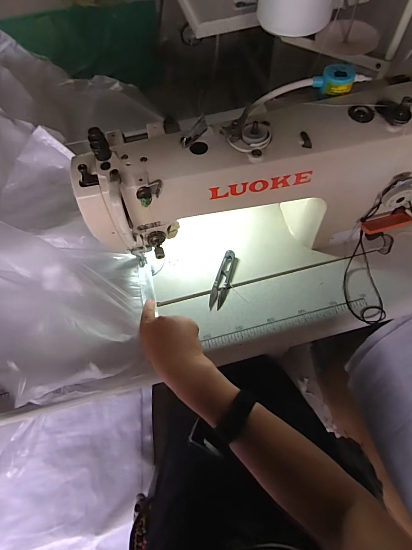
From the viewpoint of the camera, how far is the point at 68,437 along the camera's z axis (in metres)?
0.841

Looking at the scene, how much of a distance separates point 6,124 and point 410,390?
0.918 metres

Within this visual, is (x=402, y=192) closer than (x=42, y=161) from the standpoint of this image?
Yes

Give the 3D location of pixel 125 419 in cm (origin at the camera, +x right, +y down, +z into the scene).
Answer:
(-21.8, 39.0, 90.9)

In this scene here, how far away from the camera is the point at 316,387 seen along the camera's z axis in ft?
4.089

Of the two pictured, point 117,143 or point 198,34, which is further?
point 198,34

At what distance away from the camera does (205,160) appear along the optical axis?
38.0 centimetres

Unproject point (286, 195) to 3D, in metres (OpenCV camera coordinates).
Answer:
(0.104, -0.102, 0.425)

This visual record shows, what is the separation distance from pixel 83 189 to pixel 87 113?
132.9 cm

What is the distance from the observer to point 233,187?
39.4 centimetres

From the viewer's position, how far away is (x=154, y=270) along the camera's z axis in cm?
56.3

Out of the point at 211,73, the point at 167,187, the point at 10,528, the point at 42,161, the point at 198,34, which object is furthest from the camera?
the point at 211,73

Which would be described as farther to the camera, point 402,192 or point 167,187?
point 402,192

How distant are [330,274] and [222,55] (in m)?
1.809

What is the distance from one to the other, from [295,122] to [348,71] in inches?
4.49

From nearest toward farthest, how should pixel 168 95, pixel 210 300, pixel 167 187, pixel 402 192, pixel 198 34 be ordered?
pixel 167 187, pixel 402 192, pixel 210 300, pixel 198 34, pixel 168 95

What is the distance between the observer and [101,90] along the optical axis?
146.6 cm

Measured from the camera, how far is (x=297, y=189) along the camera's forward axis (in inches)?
16.46

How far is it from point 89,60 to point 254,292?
8.071ft

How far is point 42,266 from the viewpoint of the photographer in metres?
0.466

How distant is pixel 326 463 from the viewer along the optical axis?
1.182 ft

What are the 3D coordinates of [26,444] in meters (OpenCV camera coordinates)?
(-0.422, 0.397, 0.792)

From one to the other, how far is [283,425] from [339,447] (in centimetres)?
36.9
